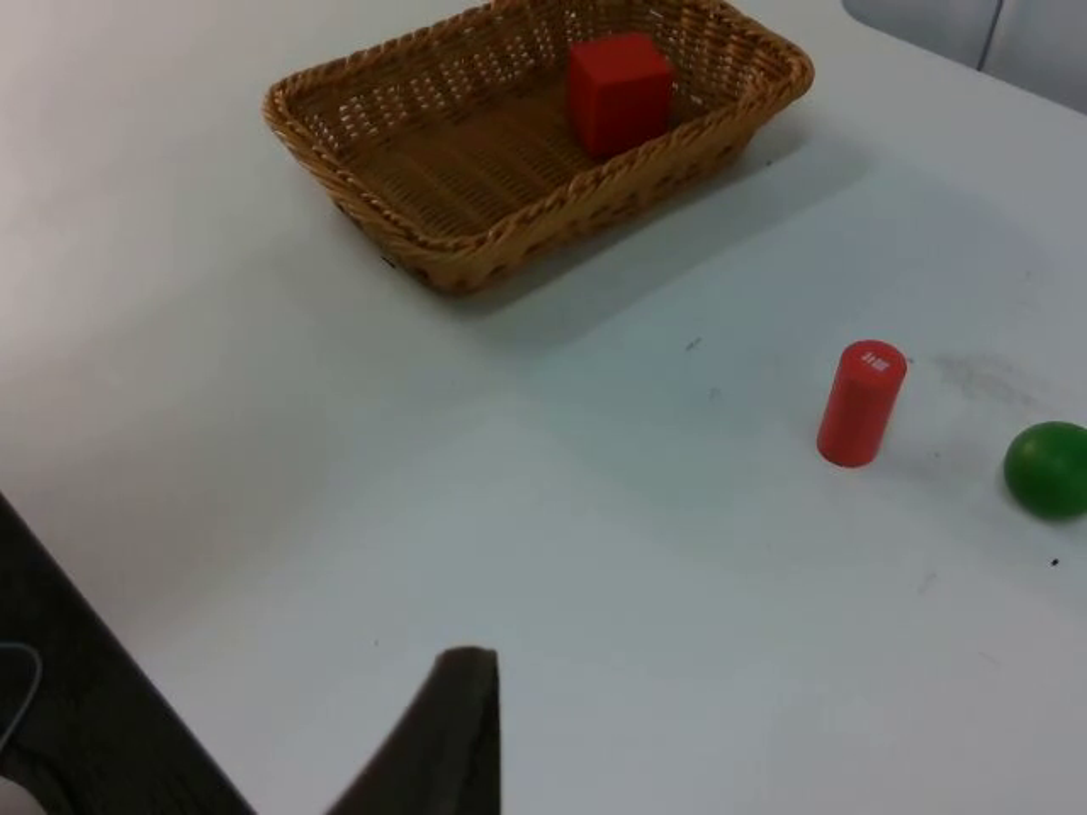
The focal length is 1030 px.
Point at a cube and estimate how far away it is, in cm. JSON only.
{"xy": [617, 90], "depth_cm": 60.4}
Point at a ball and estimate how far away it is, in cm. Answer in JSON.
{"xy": [1045, 469], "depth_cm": 46.2}
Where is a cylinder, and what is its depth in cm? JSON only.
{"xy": [860, 406], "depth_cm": 47.0}
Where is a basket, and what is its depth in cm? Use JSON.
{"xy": [561, 213], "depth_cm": 54.3}
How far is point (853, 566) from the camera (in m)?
0.463
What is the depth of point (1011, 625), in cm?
44.4
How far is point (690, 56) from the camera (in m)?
0.686
